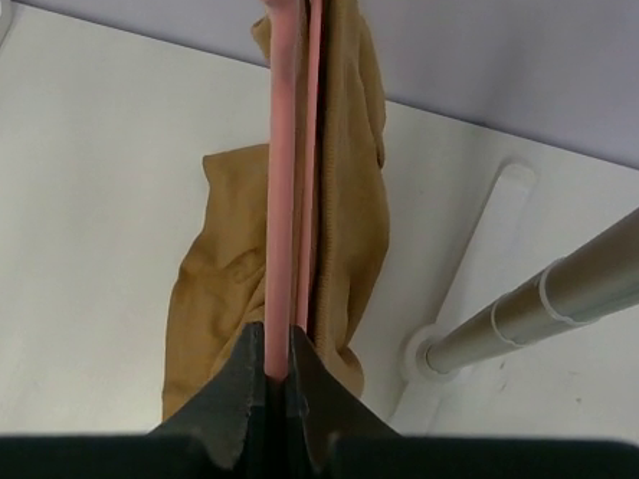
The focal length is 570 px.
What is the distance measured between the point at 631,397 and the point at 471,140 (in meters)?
0.26

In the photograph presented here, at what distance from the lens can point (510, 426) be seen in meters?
0.47

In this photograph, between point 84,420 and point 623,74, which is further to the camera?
point 84,420

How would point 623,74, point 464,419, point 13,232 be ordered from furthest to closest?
point 13,232 > point 464,419 > point 623,74

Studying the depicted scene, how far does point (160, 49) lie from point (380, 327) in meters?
0.35

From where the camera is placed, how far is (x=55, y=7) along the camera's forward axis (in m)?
0.57

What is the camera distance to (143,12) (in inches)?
20.75

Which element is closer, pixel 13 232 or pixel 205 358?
pixel 205 358

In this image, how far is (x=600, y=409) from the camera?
18.52 inches

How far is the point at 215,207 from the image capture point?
0.51m

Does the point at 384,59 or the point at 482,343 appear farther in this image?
the point at 384,59

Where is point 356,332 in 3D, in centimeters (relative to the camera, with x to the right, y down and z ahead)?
(3.1, 8.1, 48.7)

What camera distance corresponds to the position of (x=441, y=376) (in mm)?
447

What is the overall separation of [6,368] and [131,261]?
14.7cm

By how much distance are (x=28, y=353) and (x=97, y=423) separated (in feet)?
0.30

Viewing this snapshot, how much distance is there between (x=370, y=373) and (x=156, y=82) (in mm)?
345

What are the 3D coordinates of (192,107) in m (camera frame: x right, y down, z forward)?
(-0.124, -0.128, 0.544)

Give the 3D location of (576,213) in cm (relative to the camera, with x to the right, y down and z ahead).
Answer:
(22.6, -2.3, 51.2)

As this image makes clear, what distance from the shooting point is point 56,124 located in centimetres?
54.1

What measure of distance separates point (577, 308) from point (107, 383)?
0.42 metres

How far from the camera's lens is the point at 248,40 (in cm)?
52.2

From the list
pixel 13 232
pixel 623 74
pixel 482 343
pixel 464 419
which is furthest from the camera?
pixel 13 232

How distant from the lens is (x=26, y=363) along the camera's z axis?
0.48 metres
